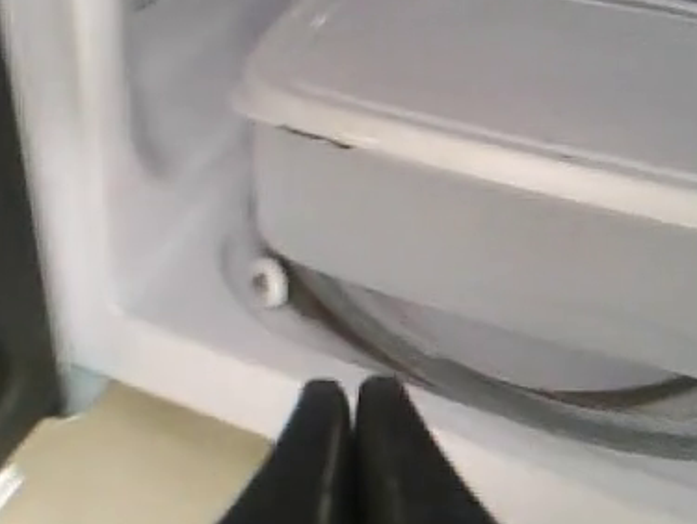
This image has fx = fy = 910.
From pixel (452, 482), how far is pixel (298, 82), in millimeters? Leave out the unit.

184

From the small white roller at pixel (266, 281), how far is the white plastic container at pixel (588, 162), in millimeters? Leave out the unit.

112

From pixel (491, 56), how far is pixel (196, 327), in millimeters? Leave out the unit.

126

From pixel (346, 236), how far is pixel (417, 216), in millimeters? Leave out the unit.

25

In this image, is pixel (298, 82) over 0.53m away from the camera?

no

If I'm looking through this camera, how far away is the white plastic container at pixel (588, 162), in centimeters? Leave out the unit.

23.9

